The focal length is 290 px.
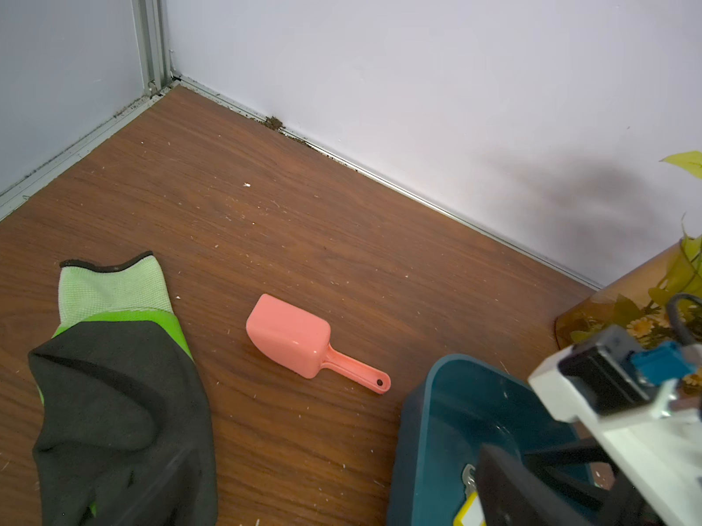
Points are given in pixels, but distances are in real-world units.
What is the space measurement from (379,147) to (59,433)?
1.699 ft

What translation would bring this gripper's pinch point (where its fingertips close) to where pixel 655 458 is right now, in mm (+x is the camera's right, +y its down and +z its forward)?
(147, 27, 49)

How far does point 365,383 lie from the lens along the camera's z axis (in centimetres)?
28.8

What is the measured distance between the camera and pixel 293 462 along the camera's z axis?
0.757 feet

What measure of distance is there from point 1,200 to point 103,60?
0.212 metres

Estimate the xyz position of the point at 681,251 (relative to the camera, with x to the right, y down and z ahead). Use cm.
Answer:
(38.2, -1.2, 37.2)

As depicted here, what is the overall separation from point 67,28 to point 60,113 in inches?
3.37

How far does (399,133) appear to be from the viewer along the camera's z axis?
0.512 meters

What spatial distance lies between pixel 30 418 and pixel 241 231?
231 millimetres

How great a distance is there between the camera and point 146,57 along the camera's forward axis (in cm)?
44.6

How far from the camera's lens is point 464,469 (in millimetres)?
278

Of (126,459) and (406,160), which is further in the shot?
(406,160)

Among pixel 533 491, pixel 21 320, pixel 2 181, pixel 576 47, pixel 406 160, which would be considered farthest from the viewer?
pixel 406 160

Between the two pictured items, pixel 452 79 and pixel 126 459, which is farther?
pixel 452 79

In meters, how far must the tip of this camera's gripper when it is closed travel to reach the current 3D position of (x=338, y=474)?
0.184

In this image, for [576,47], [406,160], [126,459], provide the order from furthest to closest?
[406,160] > [576,47] > [126,459]

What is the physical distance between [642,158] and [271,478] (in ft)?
2.067

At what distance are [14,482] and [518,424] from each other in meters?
0.407

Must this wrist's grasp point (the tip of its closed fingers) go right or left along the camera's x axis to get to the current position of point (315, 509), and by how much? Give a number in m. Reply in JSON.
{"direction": "left", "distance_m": 0.022}

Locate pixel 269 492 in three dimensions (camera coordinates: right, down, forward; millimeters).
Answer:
(-63, 166, 212)

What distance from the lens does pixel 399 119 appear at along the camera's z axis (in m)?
0.497

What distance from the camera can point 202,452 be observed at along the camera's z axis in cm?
19.7

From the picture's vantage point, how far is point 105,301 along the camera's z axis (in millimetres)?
239

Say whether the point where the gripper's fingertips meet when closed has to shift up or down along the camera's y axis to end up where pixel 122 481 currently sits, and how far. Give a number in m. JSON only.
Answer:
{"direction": "down", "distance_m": 0.073}

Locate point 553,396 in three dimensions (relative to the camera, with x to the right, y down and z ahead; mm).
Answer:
(109, 67, 162)

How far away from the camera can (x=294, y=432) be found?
0.799 feet

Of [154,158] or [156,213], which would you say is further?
[154,158]
